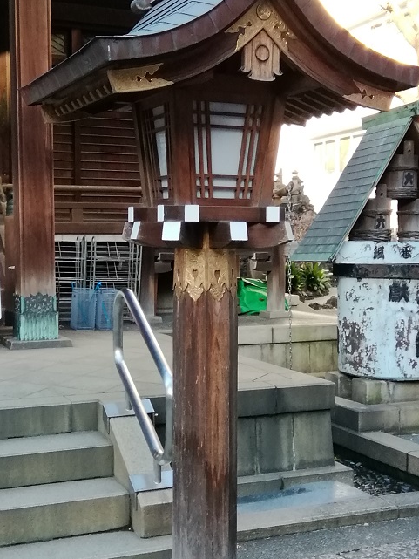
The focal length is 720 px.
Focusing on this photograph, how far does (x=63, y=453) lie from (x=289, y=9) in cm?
346

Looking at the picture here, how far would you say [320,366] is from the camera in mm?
9865

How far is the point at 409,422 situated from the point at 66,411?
4.11 meters

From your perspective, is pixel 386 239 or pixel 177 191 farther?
pixel 386 239

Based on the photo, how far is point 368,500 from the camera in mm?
5453

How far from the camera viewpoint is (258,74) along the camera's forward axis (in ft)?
9.56

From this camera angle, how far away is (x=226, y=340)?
3.12 metres

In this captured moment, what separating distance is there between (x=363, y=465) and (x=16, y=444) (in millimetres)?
3792

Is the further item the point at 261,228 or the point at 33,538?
the point at 33,538

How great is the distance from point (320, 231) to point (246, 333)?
5.61ft

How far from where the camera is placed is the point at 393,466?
696 centimetres

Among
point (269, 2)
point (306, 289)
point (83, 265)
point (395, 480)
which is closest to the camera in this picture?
point (269, 2)

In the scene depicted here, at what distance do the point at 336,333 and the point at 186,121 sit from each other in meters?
7.23

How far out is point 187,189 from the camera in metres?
3.05

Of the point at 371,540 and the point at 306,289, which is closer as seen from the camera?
the point at 371,540

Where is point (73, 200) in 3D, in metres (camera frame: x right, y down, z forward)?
(-2.05, -1.20, 10.84)

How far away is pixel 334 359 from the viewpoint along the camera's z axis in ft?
32.7

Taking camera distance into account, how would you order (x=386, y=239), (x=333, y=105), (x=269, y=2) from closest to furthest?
(x=269, y=2) < (x=333, y=105) < (x=386, y=239)

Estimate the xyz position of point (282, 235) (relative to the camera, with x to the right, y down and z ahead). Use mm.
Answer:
(326, -194, 3195)

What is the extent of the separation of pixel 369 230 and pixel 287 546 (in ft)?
14.3

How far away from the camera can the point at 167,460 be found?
427cm

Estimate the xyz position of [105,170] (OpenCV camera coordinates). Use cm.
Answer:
(-164, -172, 1133)

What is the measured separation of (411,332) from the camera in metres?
7.89
